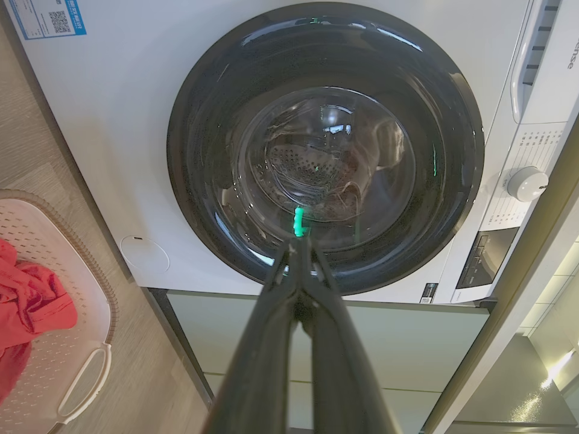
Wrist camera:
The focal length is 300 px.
If you stretched a string from pixel 456,219 straight to pixel 365,207, how long would it be (centimeters)? Reply in plain English.
Roughly 14.4 cm in a straight line.

If you stretched a string from pixel 8,386 straight to pixel 242,284, how long would it be (centimeters)? Reply in plain English.
Roughly 38.9 cm in a straight line.

If you stretched a string from pixel 118,249 straight to pixel 425,119, how long would it be (centimeters)? Reply in plain English.
Roughly 67.6 cm in a straight line.

closer one? pixel 242,284 / pixel 104,52
Reply in plain English.
That's pixel 104,52.

